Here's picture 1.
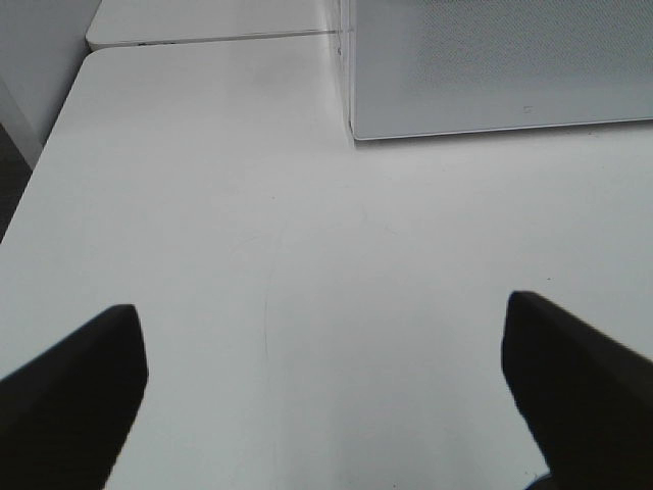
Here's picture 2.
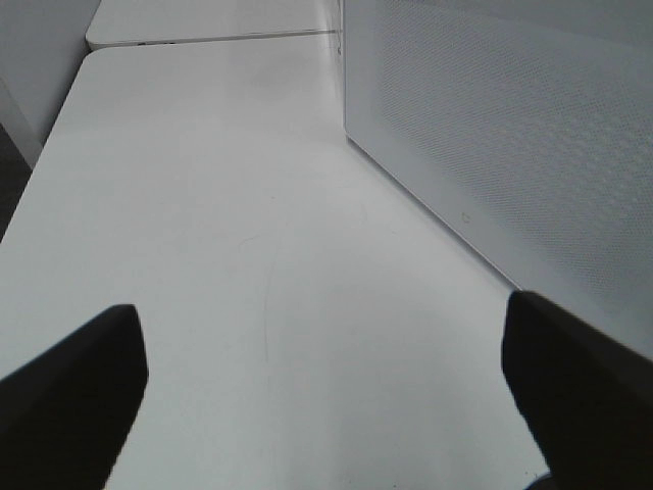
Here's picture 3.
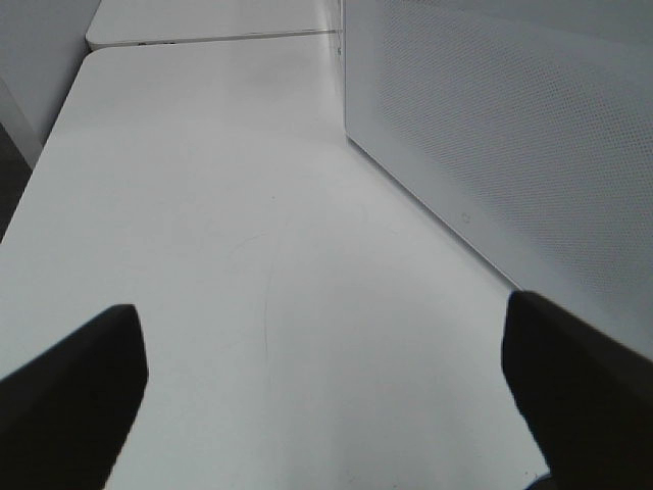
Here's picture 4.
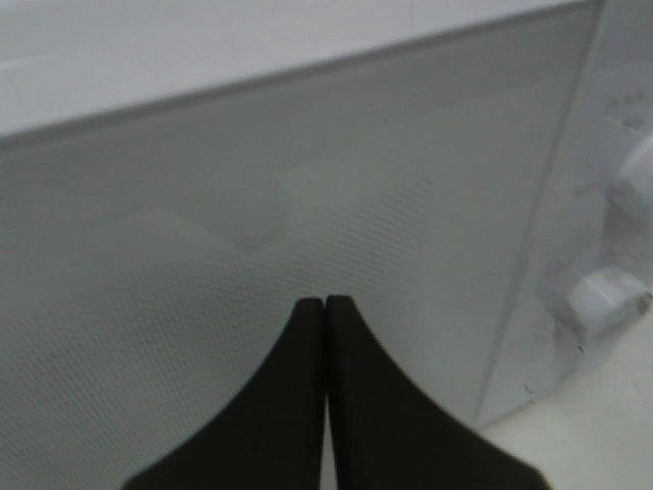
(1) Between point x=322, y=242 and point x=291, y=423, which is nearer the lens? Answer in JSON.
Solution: {"result": "point x=291, y=423"}
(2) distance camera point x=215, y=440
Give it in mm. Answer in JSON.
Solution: {"result_mm": 67}
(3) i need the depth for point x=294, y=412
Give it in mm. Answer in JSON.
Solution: {"result_mm": 73}
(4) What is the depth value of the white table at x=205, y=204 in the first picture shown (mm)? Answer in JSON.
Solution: {"result_mm": 503}
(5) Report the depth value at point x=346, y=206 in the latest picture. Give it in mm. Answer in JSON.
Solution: {"result_mm": 144}
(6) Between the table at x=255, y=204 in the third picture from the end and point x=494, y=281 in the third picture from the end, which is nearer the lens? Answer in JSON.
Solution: {"result": "point x=494, y=281 in the third picture from the end"}
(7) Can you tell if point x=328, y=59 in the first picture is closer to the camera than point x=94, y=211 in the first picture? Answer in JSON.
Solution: {"result": false}
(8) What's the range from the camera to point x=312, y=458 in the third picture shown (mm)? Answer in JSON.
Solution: {"result_mm": 340}
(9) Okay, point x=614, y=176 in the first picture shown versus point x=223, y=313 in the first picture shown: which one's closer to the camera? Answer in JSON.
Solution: {"result": "point x=223, y=313 in the first picture shown"}
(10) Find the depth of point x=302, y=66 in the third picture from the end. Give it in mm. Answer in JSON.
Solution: {"result_mm": 656}
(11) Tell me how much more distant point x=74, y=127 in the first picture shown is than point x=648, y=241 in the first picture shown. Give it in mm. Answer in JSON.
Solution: {"result_mm": 155}
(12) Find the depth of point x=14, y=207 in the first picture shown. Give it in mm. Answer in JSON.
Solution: {"result_mm": 567}
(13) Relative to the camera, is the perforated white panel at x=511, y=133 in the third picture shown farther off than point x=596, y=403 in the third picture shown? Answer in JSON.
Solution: {"result": true}
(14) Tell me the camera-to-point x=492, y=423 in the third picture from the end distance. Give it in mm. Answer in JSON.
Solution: {"result_mm": 350}
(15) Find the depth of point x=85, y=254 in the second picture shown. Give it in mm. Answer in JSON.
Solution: {"result_mm": 468}
